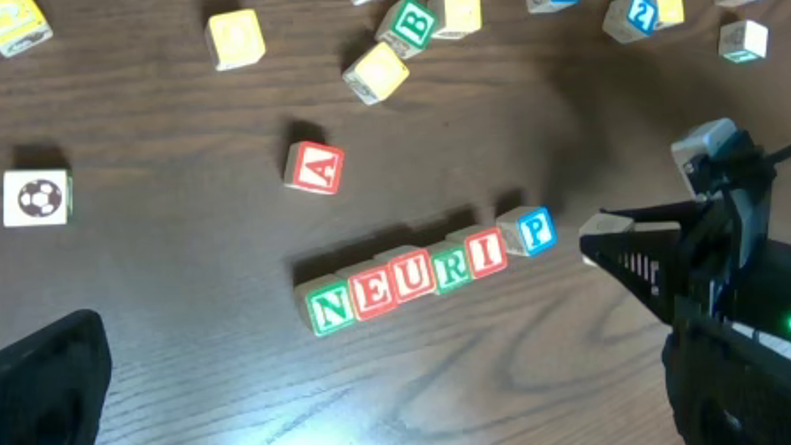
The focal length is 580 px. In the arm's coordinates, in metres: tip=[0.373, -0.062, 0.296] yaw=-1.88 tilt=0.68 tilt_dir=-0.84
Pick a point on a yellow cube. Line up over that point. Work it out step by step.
Yellow cube: at (233, 37)
Going straight down, the gripper lands at: (200, 242)
Offset right in the image: about 0.011 m
Offset up in the image: about 0.130 m
Image right, in the arm's axes = (cos(yaw), sin(yaw)) = (cos(-1.88), sin(-1.88)) = (-0.304, -0.953)
Image up, in the arm's axes = (-sin(yaw), cos(yaw)) = (0.953, -0.304)
Move = offset right * image right + offset up * image up = 0.011 * (-0.304, -0.953) + 0.130 * (0.953, -0.304) = (0.121, -0.050) m
Target = tip + move = (0.373, -0.062) + (0.121, -0.050) = (0.494, -0.112) m
Length of the move = sqrt(0.121^2 + (-0.050)^2) = 0.131 m
Lined up before moving (within 0.02 m)? 0.131 >= 0.02, so no
